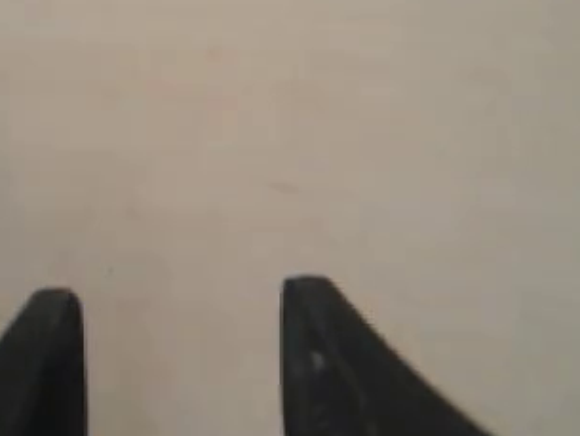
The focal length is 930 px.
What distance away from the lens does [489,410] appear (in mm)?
316

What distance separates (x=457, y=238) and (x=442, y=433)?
0.253 meters

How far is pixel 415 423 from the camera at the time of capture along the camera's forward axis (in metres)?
0.087

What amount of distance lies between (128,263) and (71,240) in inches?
0.85

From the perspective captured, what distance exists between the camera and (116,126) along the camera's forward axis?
13.22 inches

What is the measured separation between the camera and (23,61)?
0.341m

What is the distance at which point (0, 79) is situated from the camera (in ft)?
1.107

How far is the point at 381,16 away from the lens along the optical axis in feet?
1.190

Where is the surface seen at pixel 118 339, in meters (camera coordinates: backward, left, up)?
(-0.310, 0.056, -0.040)

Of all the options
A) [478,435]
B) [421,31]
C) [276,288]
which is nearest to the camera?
[478,435]

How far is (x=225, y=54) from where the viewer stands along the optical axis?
350mm

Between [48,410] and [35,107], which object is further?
[35,107]

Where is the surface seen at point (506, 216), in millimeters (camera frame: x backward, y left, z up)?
(-339, -74, 2)

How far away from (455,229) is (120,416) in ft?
0.423

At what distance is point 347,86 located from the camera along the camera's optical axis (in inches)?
13.80

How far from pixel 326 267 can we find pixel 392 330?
0.096 ft

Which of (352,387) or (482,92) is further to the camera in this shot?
(482,92)

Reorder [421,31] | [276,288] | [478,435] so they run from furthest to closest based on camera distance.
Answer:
[421,31] > [276,288] > [478,435]

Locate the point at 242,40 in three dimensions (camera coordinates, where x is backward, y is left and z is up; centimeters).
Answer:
(-35.3, 1.8, 6.7)

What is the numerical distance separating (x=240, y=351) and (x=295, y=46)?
117 millimetres

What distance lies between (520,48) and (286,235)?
11.8 centimetres

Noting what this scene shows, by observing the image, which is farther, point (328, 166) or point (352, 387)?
point (328, 166)

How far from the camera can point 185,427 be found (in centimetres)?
30.4
